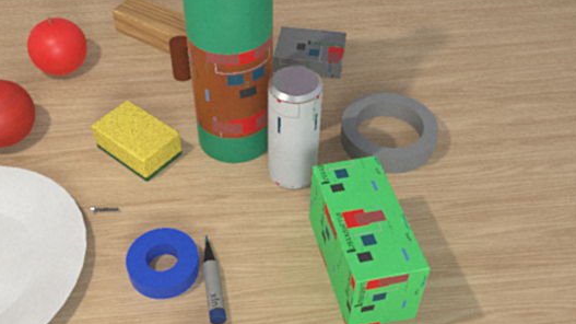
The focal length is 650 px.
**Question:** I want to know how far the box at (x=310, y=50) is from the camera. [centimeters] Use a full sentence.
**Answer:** Relative to the camera, the box at (x=310, y=50) sits at a depth of 83.7 cm.

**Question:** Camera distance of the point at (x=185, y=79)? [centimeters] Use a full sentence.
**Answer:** From the viewpoint of this photo, the point at (x=185, y=79) is 83.0 cm away.

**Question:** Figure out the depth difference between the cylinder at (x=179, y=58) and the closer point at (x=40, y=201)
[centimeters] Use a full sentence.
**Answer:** Seen from the camera, the cylinder at (x=179, y=58) lies further off than the point at (x=40, y=201) by about 12.8 cm.

